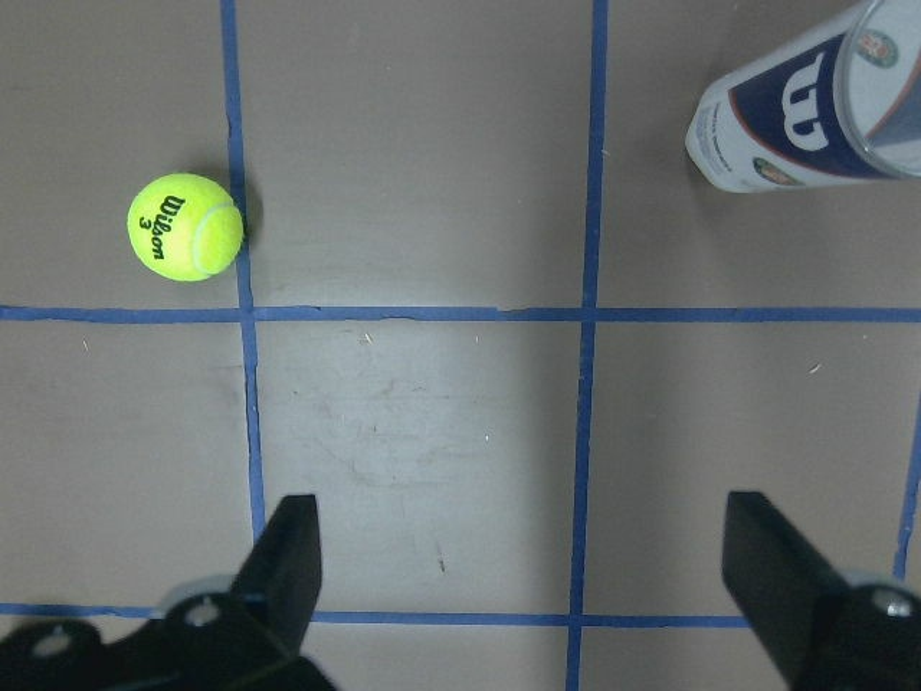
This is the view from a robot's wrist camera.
**Question:** How much should the claw move across and up or down to aim at the tube located at column 806, row 123?
[A] right: 12.9 centimetres, then up: 10.4 centimetres [B] left: 12.9 centimetres, then up: 10.4 centimetres [C] left: 12.9 centimetres, then down: 10.4 centimetres [D] right: 12.9 centimetres, then down: 10.4 centimetres
**Answer:** A

**Question:** Estimate how much forward motion is left before the fingertips draw level with the tube located at column 806, row 123.
[A] 34.0 centimetres [B] 15.7 centimetres [C] 50.1 centimetres [D] 23.1 centimetres
**Answer:** B

